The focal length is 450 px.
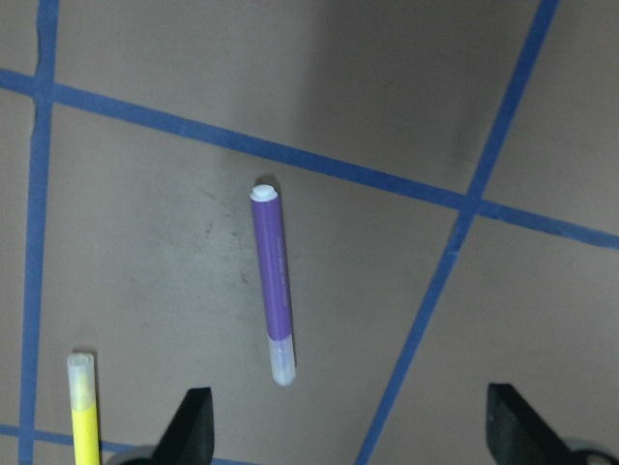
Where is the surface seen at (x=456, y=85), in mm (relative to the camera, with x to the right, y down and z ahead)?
(72, -73, 225)

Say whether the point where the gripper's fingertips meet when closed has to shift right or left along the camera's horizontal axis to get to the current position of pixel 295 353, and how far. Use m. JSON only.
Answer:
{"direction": "left", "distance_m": 0.023}

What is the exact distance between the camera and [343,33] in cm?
21.2

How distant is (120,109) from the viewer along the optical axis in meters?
0.22

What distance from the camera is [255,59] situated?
0.702ft

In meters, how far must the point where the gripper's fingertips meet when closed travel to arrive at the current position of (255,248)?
0.11

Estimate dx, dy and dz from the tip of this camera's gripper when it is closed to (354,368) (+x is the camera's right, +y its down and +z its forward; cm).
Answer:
(1.5, 3.1, 13.1)

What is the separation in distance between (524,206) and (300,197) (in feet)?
0.42

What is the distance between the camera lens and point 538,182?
248 mm

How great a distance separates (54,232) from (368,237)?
0.17 meters

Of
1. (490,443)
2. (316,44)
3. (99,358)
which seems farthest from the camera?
(99,358)

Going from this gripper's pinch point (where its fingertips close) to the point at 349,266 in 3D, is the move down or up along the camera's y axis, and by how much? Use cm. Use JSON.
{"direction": "up", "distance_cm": 3.8}

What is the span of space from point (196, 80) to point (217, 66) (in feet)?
0.04

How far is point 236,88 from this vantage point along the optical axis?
0.22 meters

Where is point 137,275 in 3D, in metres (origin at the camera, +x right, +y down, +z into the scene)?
(-0.100, 0.025, 0.255)

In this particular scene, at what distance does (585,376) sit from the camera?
307 millimetres

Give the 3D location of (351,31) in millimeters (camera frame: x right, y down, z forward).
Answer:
(18, -95, 212)

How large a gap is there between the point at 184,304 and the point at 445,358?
17.0 centimetres

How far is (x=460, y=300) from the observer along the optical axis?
0.28m

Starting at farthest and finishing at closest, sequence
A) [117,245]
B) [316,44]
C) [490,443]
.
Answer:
[117,245] > [316,44] > [490,443]

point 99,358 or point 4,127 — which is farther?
point 99,358

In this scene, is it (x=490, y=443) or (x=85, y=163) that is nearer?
(x=490, y=443)

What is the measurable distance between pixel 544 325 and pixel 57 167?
0.30m

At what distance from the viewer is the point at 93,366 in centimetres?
27.7

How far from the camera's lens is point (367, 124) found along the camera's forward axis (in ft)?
0.75

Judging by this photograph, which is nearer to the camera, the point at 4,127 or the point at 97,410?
the point at 4,127
